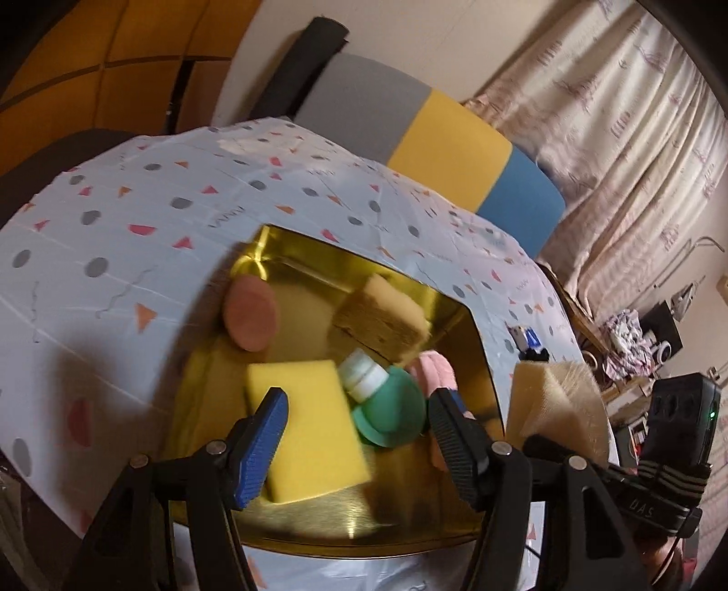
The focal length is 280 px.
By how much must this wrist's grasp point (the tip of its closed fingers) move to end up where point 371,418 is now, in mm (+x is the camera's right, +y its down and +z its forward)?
(12, 47, 86)

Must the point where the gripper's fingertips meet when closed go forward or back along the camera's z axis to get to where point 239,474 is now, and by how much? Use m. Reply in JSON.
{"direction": "back", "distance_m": 0.065}

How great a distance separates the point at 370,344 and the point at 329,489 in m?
0.154

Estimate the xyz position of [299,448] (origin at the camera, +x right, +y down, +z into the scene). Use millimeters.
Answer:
(-39, 88, 170)

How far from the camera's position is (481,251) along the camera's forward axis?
2.374 feet

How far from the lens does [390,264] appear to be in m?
0.416

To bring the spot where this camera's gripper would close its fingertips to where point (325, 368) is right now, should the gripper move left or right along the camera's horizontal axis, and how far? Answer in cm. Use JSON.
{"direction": "left", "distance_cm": 2.5}

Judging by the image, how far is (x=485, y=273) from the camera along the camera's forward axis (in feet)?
2.134

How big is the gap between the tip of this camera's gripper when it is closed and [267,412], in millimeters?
48

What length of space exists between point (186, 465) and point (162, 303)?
0.206 m

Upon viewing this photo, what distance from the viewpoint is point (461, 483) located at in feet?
0.241

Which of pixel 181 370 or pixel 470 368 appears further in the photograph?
pixel 470 368

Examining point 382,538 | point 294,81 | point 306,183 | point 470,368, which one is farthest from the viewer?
point 294,81

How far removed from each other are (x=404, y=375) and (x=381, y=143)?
899 mm

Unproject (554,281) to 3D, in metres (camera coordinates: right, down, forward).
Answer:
(0.952, -0.176, 1.100)

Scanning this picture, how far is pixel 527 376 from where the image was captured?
0.162 metres

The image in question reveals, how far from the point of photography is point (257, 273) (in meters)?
0.290

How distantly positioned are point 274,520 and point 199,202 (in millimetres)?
383

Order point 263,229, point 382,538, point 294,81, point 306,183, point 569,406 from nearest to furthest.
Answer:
point 569,406 → point 382,538 → point 263,229 → point 306,183 → point 294,81

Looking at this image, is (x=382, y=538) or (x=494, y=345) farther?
(x=494, y=345)

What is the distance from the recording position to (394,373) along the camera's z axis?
0.803 feet

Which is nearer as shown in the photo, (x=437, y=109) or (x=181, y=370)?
(x=181, y=370)

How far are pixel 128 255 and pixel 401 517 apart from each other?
0.373 metres

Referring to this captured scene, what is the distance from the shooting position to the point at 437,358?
0.273 meters

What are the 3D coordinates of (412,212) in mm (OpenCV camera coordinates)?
(129, -247, 619)

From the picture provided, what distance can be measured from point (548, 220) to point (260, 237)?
3.956ft

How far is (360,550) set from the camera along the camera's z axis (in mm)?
146
